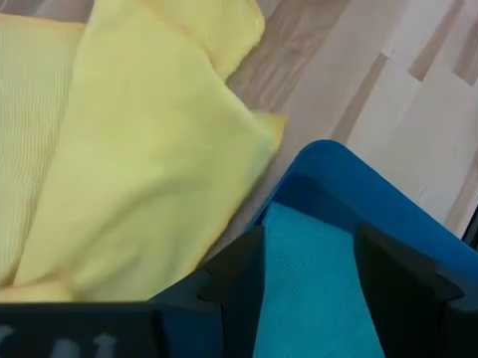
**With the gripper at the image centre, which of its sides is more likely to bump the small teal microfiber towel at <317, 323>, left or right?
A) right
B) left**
A

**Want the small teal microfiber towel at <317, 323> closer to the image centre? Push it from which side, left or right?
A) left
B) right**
B

